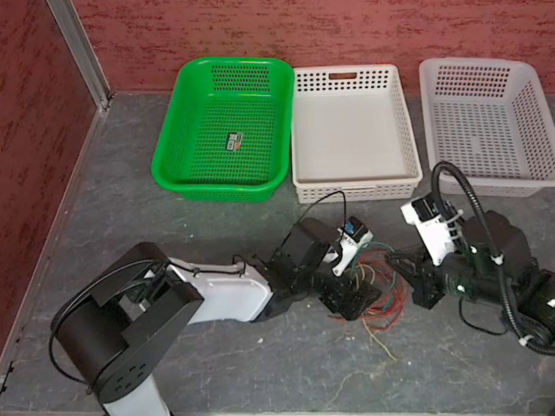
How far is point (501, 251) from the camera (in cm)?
56.5
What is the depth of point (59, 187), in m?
1.099
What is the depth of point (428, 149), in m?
1.014
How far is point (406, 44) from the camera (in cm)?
116.2
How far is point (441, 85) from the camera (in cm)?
121.8
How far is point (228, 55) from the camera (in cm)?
119.1
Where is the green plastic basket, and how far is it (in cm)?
(225, 135), 116.4 cm
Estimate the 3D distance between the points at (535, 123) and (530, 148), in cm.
5.7
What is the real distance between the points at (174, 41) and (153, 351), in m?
0.829
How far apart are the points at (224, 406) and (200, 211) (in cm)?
37.5
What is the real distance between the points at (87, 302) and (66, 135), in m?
0.739
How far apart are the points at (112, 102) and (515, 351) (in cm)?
104.7
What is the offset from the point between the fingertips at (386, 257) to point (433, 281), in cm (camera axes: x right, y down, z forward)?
5.2, 1.3, -8.9
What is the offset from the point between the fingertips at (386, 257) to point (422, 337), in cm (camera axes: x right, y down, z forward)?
7.6, 16.3, 10.2
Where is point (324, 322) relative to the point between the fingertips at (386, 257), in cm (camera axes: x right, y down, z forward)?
-9.4, 14.2, 11.9
